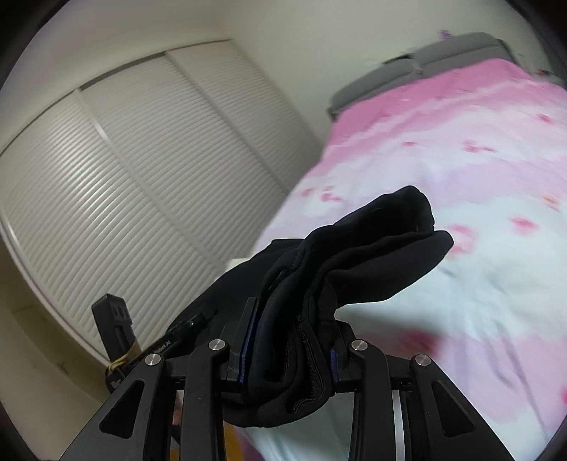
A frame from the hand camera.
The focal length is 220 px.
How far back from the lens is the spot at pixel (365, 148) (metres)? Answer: 0.879 metres
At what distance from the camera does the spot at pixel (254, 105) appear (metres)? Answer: 1.741 metres
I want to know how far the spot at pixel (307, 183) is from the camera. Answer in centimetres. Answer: 105.0 centimetres
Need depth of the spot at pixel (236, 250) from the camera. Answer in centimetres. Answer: 144.5 centimetres
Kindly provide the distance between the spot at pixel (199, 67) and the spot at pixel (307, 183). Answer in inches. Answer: 63.2 inches
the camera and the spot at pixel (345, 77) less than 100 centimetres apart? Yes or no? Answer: No
